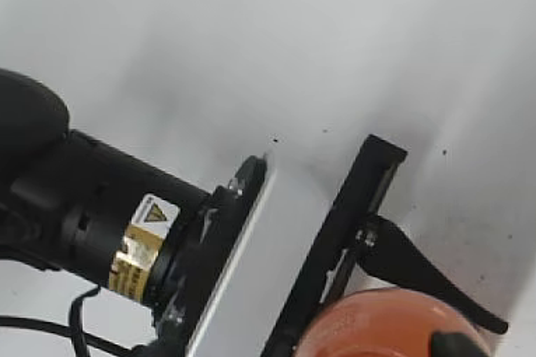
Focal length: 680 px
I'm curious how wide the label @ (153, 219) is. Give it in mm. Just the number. 15
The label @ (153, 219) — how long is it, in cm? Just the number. 4.1
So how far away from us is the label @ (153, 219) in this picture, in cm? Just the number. 26.7
